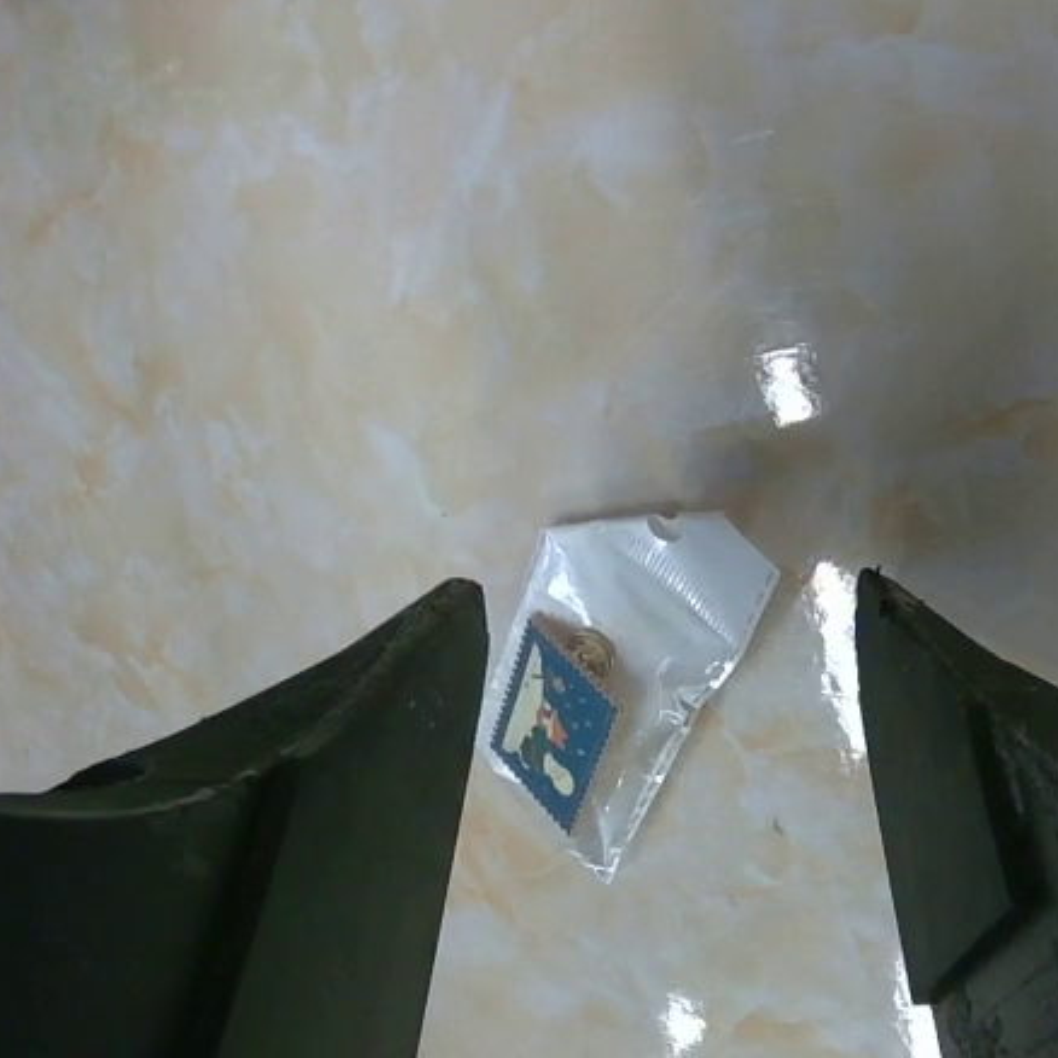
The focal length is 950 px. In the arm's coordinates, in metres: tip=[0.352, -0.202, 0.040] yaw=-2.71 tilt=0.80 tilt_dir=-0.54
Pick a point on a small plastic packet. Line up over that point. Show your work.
Small plastic packet: pixel (638, 612)
Going straight down, the gripper lands at: (735, 559)
Error right in the image ≈ -0.021 m
Error up in the image ≈ -0.015 m
Image right, in the arm's axes = (cos(yaw), sin(yaw)) = (cos(-2.71), sin(-2.71)) = (-0.908, -0.418)
Image up, in the arm's axes = (-sin(yaw), cos(yaw)) = (0.418, -0.908)
Move = error right × image right + error up × image up = -0.021 × (-0.908, -0.418) + (-0.015) × (0.418, -0.908) = (0.013, 0.022) m
Target = tip + move = (0.352, -0.202) + (0.013, 0.022) = (0.365, -0.180) m
Length of the move = √(0.013² + 0.022²) = 0.026 m
Lined up before the move (within 0.02 m)? 0.026 ≥ 0.02, so no
